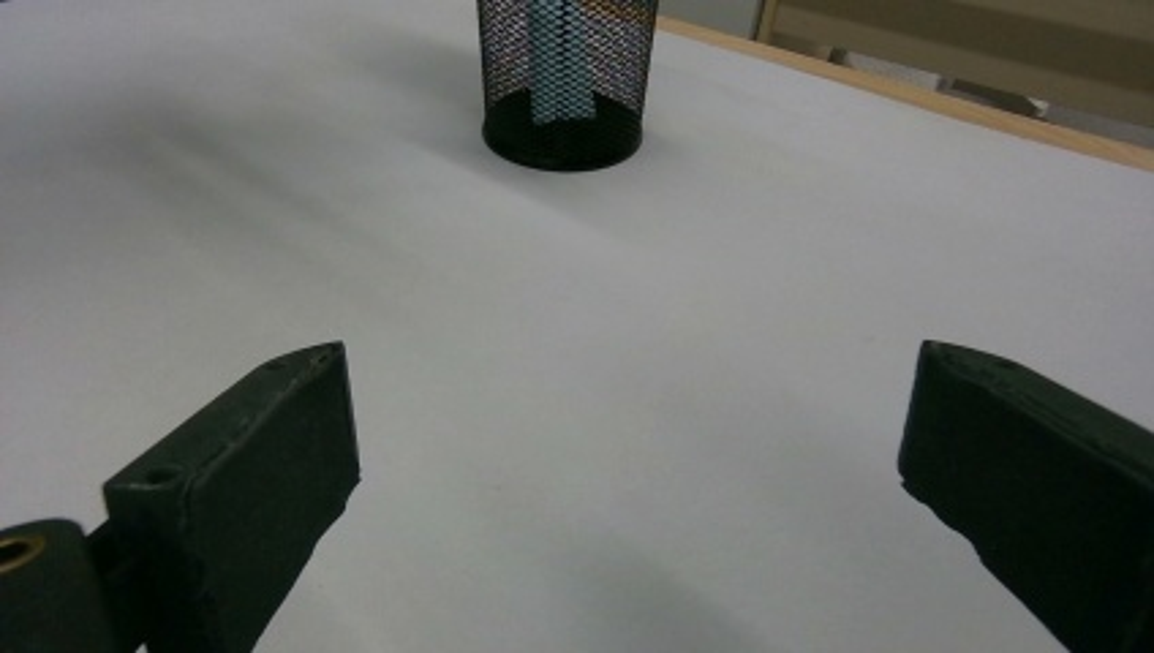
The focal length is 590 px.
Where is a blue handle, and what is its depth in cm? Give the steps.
Pixel: (559, 63)
Endpoints: (533, 62), (587, 61)
Size in the image = sqrt((587 - 533)^2 + (62 - 61)^2) = 54 px
True size ≈ 2.3 cm
Depth = focal length * true size / size in the image = 590 * 2.3 / 54 = 25.1 cm
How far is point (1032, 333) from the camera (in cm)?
21.5
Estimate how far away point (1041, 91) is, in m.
1.14
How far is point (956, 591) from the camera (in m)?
0.15
